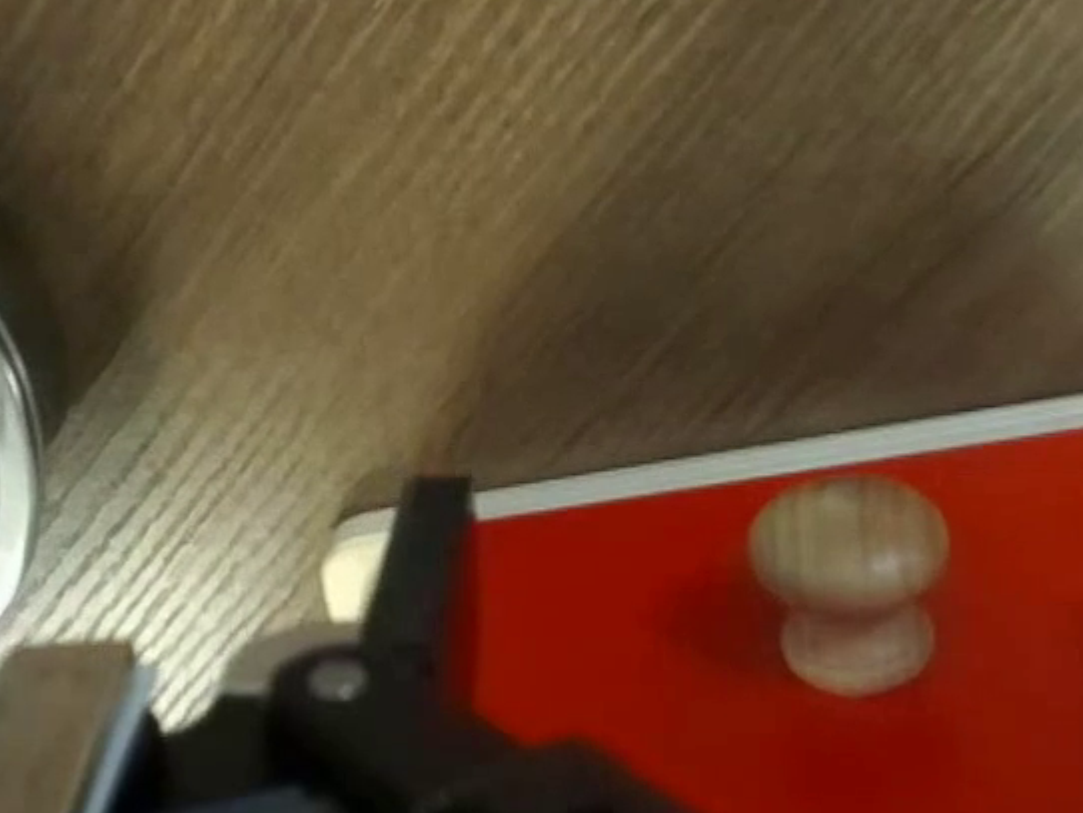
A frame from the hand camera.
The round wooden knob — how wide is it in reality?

0.02 m.

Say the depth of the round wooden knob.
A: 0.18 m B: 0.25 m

A

